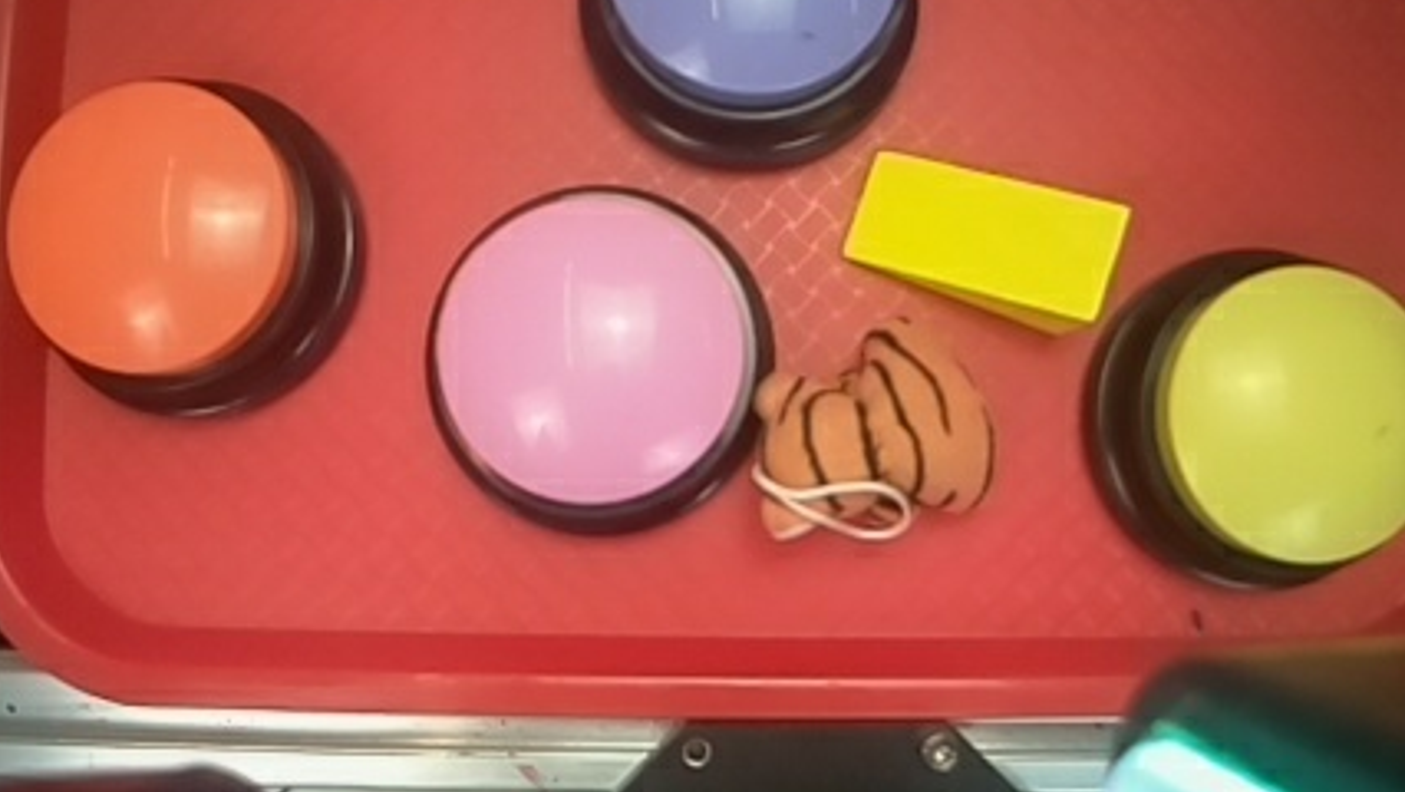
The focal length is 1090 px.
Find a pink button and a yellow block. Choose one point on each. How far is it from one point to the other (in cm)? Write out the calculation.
Pink button: pixel (601, 348), depth ≈ 26.1 cm
Yellow block: pixel (991, 242), depth ≈ 27.9 cm
Difference across the image ≈ 10.2 cm
Depth difference = 27.9 - 26.1 = 1.8 cm
Distance = √(difference across the image² + depth difference²) = √(10.2² + 1.8²) = 10.4 cm
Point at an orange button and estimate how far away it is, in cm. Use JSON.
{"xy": [159, 229], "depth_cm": 26.8}
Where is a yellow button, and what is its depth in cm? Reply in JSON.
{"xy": [1297, 414], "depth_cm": 25.9}
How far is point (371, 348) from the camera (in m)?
0.299
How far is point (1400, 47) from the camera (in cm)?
30.2
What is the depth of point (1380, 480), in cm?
25.9
